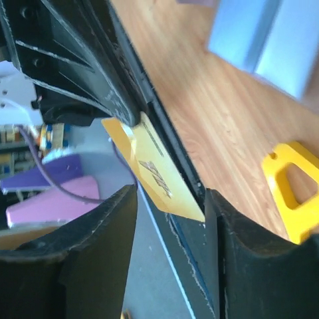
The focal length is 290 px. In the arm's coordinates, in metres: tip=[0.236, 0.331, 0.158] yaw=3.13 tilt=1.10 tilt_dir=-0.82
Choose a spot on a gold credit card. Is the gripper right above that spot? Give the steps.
Gold credit card: pixel (151, 172)
Going straight down, the gripper lands at: (307, 162)
Gap right in the picture ≈ -0.041 m
Gap up in the picture ≈ 0.002 m
Picture right, in the arm's axes = (cos(yaw), sin(yaw)) = (cos(3.13), sin(3.13)) = (-1.000, 0.012)
Picture up, in the arm's axes = (-sin(yaw), cos(yaw)) = (-0.012, -1.000)
Move = gap right × picture right + gap up × picture up = -0.041 × (-1.000, 0.012) + 0.002 × (-0.012, -1.000) = (0.041, -0.002) m
Goal = tip + move = (0.236, 0.331) + (0.041, -0.002) = (0.277, 0.329) m
Length of the move = √(0.041² + (-0.002)²) = 0.041 m
Lined up (within 0.02 m)? 0.041 ≥ 0.02, so no
